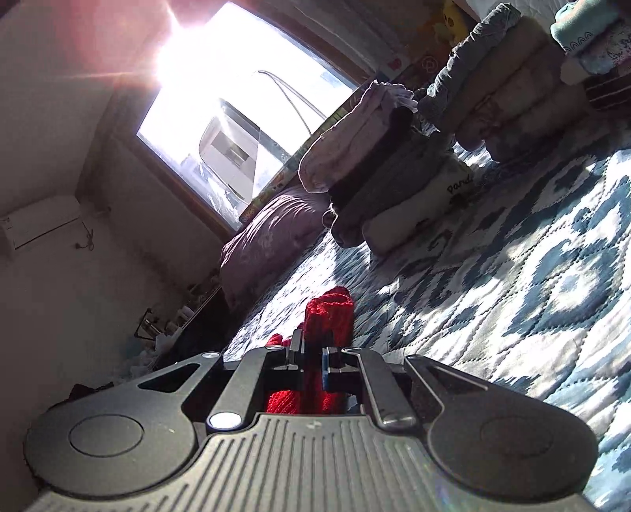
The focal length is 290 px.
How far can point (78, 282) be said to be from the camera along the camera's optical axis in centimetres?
172.5

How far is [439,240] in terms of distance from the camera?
1.121ft

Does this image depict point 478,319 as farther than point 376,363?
Yes

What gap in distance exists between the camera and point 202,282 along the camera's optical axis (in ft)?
7.583

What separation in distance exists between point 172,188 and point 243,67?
1.062m

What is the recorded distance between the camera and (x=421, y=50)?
1298 mm

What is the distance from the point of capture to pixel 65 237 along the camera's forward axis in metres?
1.811

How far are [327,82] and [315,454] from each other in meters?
1.957

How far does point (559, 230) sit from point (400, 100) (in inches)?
13.69

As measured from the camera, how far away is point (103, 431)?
0.043 meters

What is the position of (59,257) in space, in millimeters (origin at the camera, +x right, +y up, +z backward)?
(-1991, 71, -1686)

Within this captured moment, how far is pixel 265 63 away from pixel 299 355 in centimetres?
205.2

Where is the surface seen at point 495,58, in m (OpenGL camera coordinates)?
(0.228, 0.259, -0.241)

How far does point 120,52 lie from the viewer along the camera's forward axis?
4.411 ft

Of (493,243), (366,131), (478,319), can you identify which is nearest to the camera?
(478,319)

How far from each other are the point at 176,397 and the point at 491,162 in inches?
18.84

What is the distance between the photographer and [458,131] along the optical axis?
360 mm

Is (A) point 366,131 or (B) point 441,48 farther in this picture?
(B) point 441,48

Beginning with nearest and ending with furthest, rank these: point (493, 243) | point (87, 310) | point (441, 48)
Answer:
point (493, 243) → point (441, 48) → point (87, 310)

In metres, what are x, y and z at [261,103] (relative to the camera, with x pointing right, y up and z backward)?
(-0.333, 1.075, -1.712)

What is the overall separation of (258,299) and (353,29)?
1.642 metres

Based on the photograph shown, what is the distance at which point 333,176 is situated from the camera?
50.3cm
